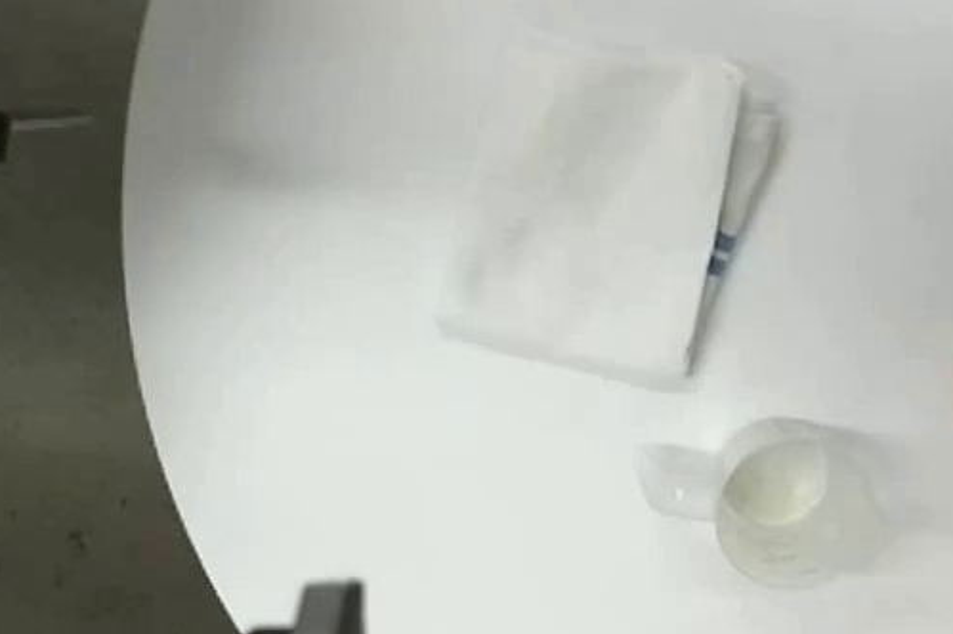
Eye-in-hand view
Q: Can you estimate how wide the white cloth located at (575, 287) actually is?
A. 139mm
B. 60mm
C. 92mm
A: A.
Q: depth from camera for the white cloth located at (575, 287)
A. 380mm
B. 176mm
C. 82mm
D. 820mm
A: D.
